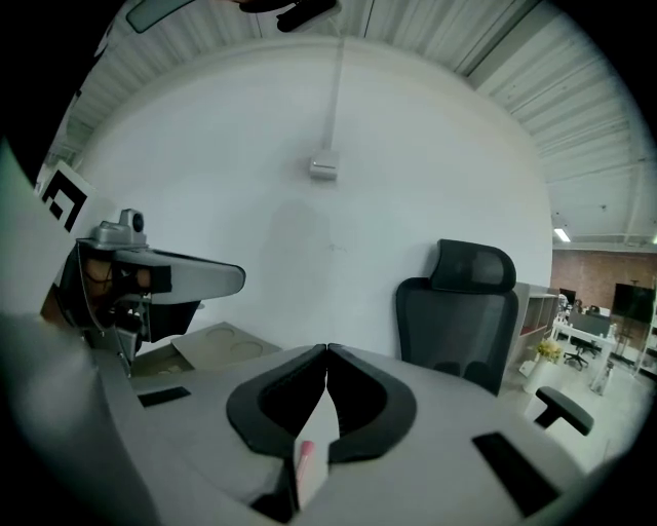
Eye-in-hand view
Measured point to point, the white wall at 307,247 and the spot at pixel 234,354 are three hundred fifty-six millimetres apart.
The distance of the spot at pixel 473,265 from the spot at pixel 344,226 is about four hundred seventy millimetres.
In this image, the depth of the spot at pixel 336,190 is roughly four hundred seventy-six millimetres.
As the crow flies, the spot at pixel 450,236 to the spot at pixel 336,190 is four hundred seventy-eight millimetres.
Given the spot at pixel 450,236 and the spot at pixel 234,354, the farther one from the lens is the spot at pixel 450,236.
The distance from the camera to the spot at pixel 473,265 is four hundred nineteen millimetres.
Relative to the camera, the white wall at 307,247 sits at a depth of four hundred eighty-two millimetres.
